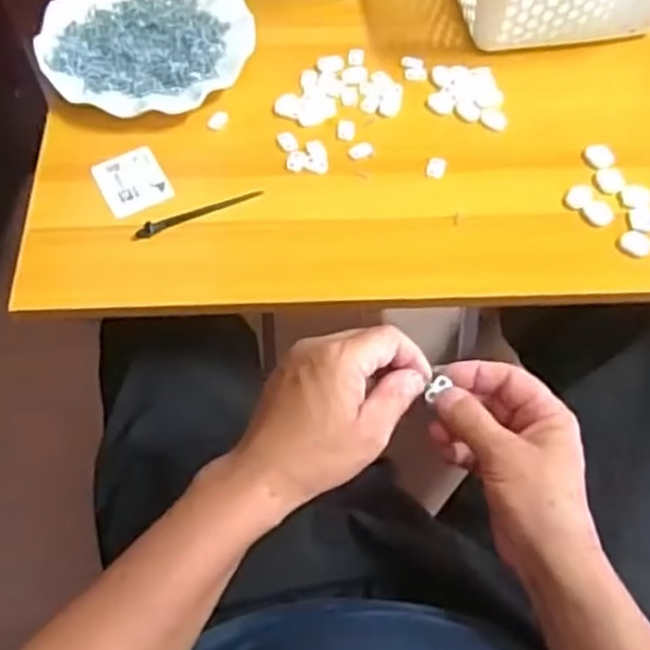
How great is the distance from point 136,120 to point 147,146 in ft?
0.08

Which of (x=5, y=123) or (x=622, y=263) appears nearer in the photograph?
(x=622, y=263)

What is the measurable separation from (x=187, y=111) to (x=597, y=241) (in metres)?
0.35

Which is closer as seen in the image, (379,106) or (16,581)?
(379,106)

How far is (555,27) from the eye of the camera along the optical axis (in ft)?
2.10

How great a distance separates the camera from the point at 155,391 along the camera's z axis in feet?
1.87

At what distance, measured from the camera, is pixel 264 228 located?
1.915 ft

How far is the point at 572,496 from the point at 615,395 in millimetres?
204

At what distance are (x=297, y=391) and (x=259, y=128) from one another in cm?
29.2

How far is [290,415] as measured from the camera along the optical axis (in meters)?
0.41

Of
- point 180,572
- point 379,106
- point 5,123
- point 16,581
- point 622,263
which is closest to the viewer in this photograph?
point 180,572

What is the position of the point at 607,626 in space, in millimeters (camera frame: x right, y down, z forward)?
(149, 159, 383)

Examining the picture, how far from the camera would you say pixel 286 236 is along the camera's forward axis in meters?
0.58

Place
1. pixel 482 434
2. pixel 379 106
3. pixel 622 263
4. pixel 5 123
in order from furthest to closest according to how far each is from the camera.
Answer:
pixel 5 123
pixel 379 106
pixel 622 263
pixel 482 434

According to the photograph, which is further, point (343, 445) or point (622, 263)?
point (622, 263)

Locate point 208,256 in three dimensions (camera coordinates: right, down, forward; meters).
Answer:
(-0.090, -0.053, 0.572)

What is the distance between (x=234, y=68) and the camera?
63.6 cm

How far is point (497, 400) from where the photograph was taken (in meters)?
0.47

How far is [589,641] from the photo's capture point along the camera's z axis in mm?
388

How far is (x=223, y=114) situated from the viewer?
62.3 cm

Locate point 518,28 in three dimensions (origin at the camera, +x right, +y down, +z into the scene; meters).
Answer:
(0.168, -0.258, 0.639)

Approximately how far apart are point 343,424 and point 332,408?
0.01m

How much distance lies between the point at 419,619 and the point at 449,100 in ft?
1.39
